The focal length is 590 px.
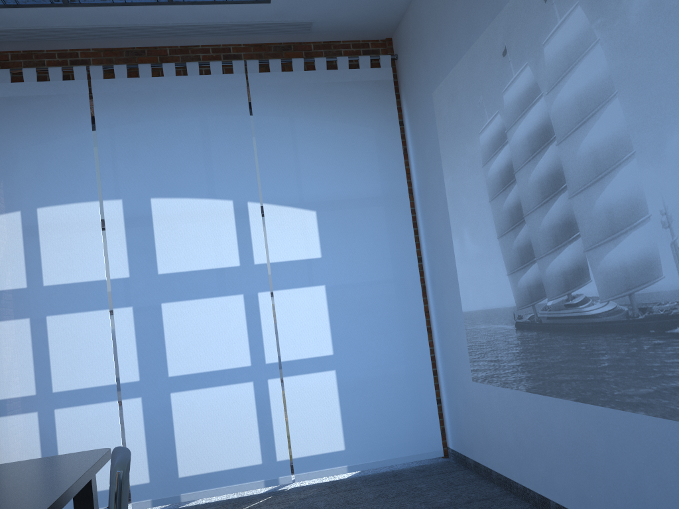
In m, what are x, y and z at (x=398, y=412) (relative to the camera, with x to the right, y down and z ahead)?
(0.52, 1.20, 5.25)

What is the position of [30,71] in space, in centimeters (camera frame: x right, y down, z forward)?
(-260, -174, 495)

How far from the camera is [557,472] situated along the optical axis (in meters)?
3.53

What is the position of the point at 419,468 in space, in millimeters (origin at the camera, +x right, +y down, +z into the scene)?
(696, 1659, 5119)

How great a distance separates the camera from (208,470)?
4.91 metres

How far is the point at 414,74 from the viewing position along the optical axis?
5185 millimetres

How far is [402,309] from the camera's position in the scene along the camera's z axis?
17.5ft

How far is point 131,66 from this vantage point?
5.11m

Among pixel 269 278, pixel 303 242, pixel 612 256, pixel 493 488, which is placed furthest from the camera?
pixel 269 278

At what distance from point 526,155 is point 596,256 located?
2.79 feet

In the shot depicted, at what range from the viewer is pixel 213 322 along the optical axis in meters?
5.03

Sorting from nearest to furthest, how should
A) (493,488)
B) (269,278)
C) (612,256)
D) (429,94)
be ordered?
(612,256)
(493,488)
(429,94)
(269,278)

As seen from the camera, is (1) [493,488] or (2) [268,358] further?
(2) [268,358]

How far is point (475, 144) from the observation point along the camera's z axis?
413 centimetres

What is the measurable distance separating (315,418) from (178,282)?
167 cm

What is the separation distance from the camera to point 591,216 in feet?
9.66

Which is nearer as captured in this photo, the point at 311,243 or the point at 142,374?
the point at 142,374

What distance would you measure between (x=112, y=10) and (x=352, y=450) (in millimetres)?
4122

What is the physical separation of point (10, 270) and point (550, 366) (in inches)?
164

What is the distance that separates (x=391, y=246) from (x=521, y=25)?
2387 mm

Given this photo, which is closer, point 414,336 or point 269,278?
point 414,336

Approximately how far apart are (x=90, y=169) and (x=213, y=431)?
2444 millimetres

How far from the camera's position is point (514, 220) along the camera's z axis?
12.2ft
